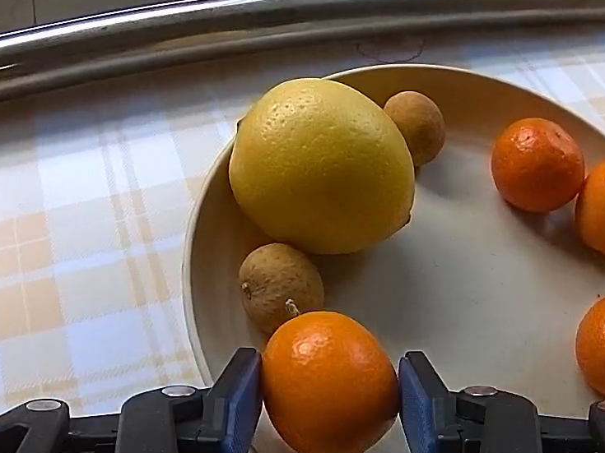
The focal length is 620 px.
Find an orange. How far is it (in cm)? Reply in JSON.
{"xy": [327, 376], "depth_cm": 13.2}
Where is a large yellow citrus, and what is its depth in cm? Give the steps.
Pixel: (322, 173)
Edge pixels: (229, 166), (412, 166)
Size in the image = 412 - 229 = 183 px
Physical size ≈ 5.8 cm
Depth = focal length × physical size / size in the image = 620 × 5.8 / 183 = 19.7 cm
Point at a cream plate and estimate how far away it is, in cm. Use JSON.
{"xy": [491, 288], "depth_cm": 22.1}
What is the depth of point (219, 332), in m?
0.177
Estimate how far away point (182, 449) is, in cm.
9.7
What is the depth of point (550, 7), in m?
0.325
